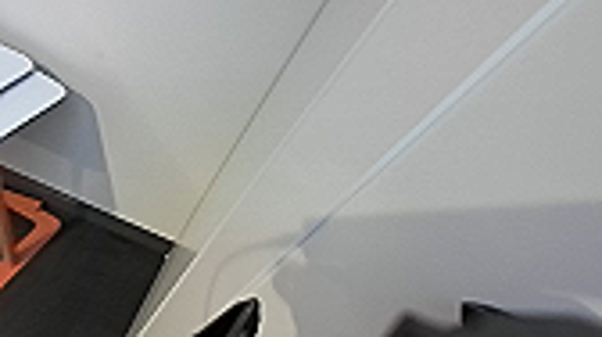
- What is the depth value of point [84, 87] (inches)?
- Roughly 34.9 inches
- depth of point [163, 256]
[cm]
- Roughly 129.1 centimetres
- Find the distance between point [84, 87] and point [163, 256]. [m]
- Roughly 0.698 metres
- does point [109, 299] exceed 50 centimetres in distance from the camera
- Yep
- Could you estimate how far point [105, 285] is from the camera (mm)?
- Roughly 1132 millimetres
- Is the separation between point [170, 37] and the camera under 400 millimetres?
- Nope
